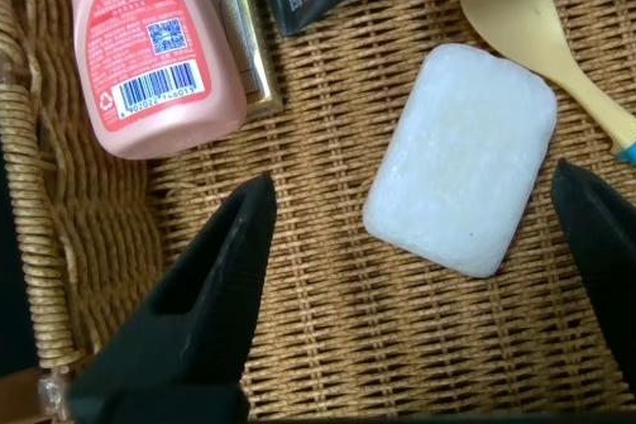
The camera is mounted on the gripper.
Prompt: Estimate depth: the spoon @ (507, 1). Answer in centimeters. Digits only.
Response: 18.2

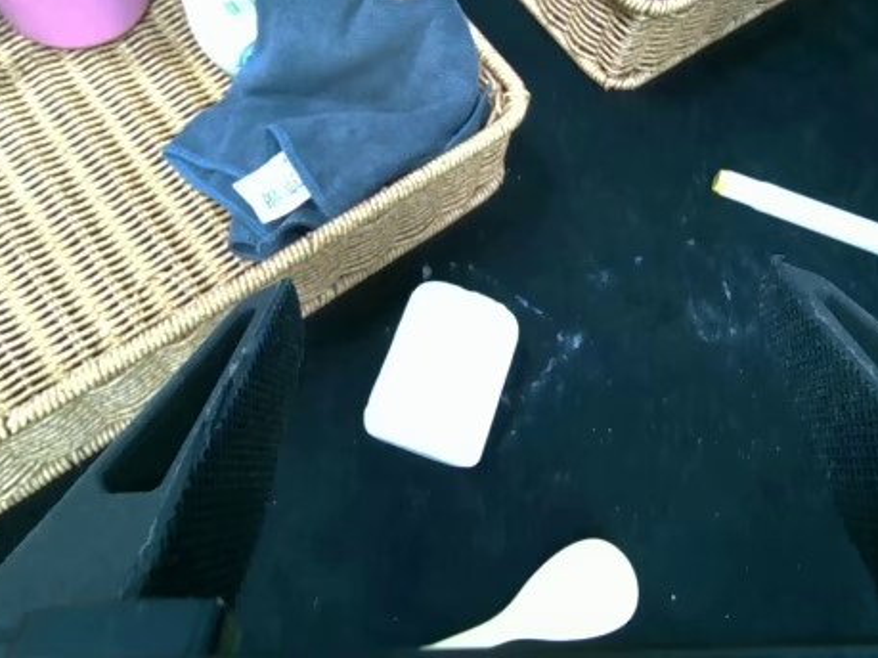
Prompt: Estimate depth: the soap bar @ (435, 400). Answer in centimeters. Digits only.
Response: 29.8

